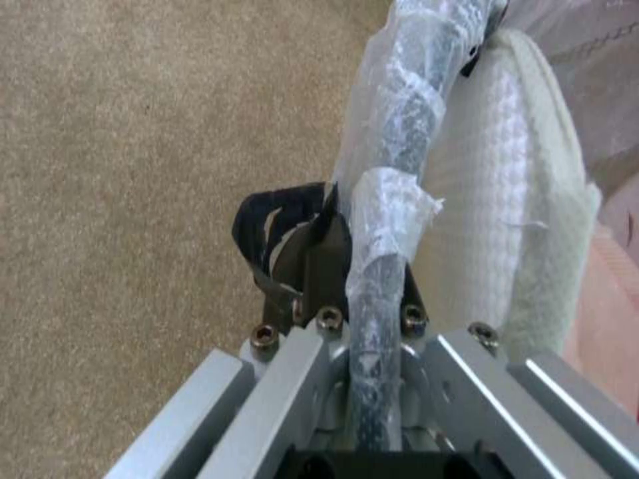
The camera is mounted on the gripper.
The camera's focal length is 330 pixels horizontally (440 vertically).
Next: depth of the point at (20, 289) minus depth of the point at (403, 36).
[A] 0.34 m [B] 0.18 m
B
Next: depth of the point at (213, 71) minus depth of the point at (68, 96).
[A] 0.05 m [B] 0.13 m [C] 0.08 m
C
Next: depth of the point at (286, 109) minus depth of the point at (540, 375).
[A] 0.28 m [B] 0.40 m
B
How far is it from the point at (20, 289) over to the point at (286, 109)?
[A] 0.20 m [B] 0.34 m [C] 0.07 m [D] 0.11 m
B
